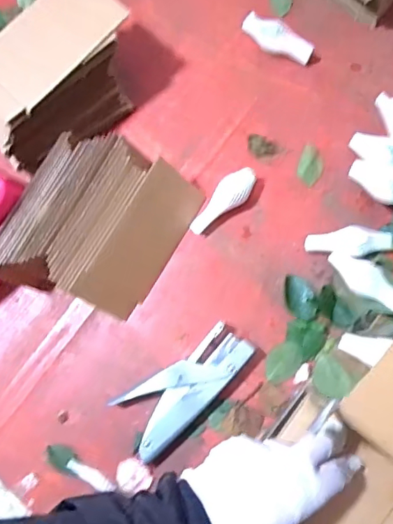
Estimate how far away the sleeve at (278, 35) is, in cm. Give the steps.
Edge pixels: (242, 24), (314, 51)
Physical size ≈ 9.0 cm
Apparent size = √((314 − 242)² + (51 − 24)²) = 77 px
Focal length ≈ 510 px
Depth = focal length × physical size / apparent size = 510 × 9.0 / 77 = 59.6 cm
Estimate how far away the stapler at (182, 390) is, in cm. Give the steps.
Edge pixels: (137, 456), (253, 345)
Physical size ≈ 16.3 cm
Apparent size = √((253 − 137)² + (456 − 345)²) = 161 px
Depth = focal length × physical size / apparent size = 510 × 16.3 / 161 = 51.6 cm
